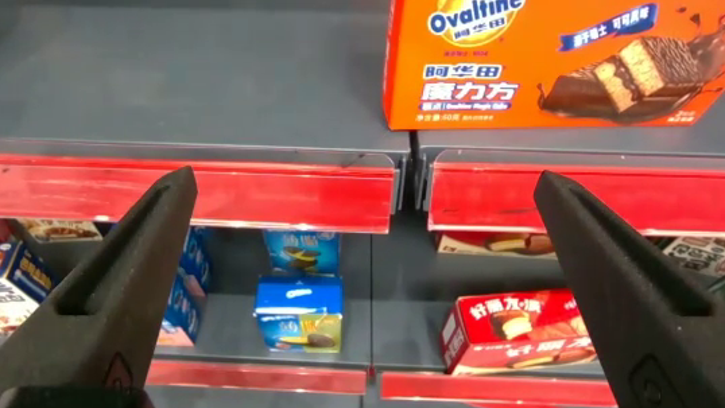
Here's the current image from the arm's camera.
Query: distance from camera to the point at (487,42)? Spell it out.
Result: Twenty-one centimetres
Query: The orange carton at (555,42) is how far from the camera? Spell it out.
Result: Twenty-one centimetres
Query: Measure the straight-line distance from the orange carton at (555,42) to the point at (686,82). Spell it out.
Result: Eight centimetres
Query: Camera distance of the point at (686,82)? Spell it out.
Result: Twenty-three centimetres
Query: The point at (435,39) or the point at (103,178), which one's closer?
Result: The point at (435,39)
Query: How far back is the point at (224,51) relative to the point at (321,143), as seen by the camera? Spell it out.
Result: Five centimetres
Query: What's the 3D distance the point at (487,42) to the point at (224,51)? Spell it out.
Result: Eighteen centimetres
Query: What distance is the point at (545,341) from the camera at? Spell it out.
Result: Fifty-one centimetres
